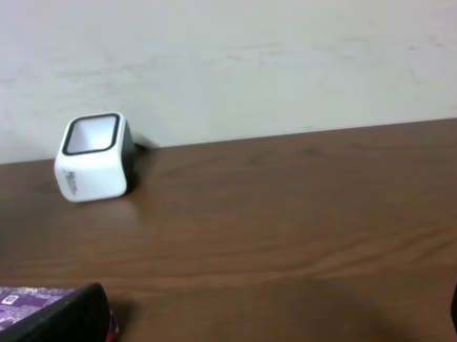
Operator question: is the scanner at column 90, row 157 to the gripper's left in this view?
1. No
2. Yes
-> 2
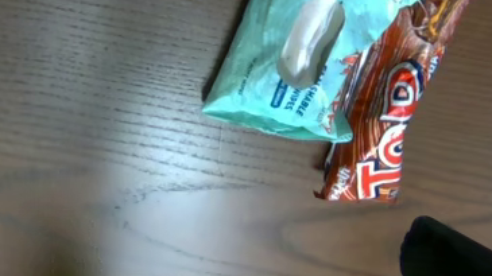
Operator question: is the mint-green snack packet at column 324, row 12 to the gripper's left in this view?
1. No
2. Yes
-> 1
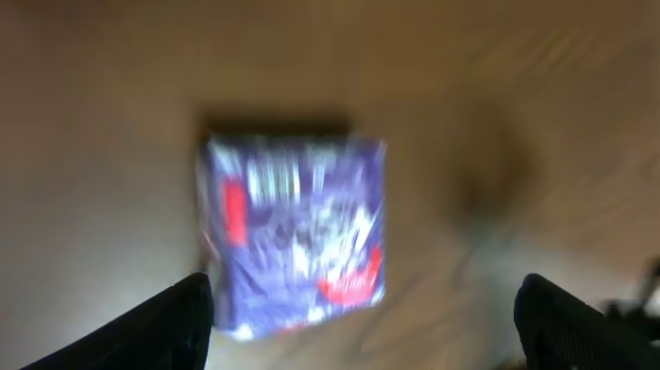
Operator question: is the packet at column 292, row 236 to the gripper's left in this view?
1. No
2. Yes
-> 2
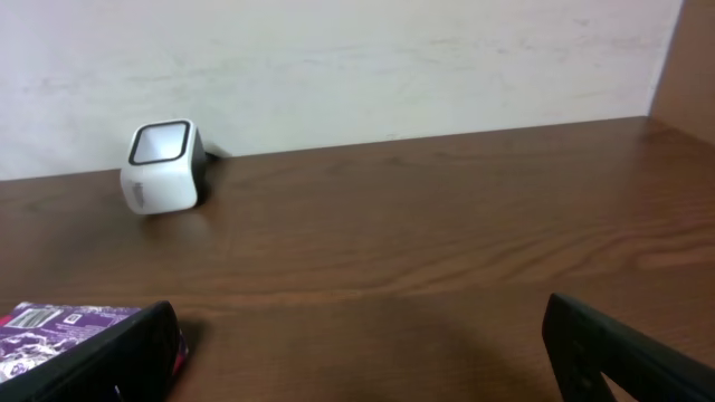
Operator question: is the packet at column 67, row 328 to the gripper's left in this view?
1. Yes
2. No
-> 1
